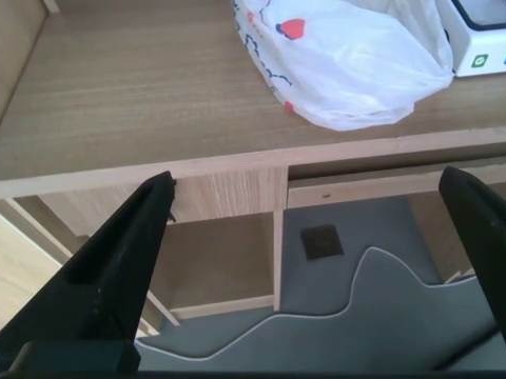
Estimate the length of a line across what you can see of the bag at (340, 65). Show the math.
Actual size: about 22.0 cm
Endpoints: (257, 65), (451, 65)
Size in pixels = 451 - 257 = 194 px
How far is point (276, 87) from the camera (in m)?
0.381
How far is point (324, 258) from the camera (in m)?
1.058
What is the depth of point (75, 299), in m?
0.077
